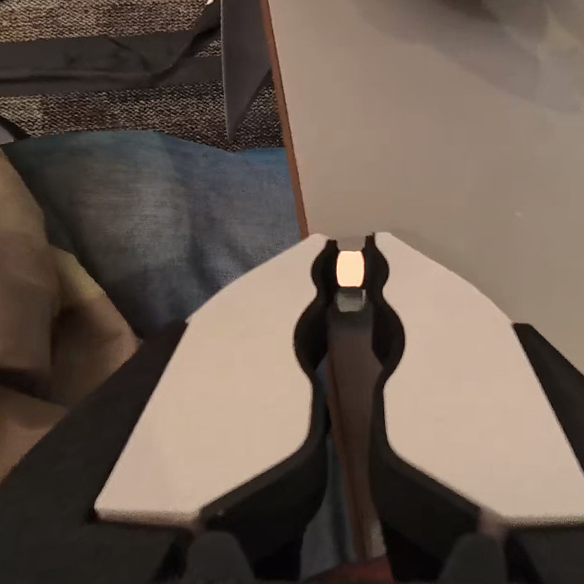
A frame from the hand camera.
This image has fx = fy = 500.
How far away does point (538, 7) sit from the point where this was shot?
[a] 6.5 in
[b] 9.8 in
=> [a]
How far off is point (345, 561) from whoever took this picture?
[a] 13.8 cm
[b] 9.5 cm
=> [a]
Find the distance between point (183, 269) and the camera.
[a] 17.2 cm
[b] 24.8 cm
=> [b]
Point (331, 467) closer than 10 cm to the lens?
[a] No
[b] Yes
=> [a]
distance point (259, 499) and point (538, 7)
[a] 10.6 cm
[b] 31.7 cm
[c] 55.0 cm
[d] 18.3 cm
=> [d]
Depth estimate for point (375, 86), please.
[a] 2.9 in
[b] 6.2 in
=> [b]
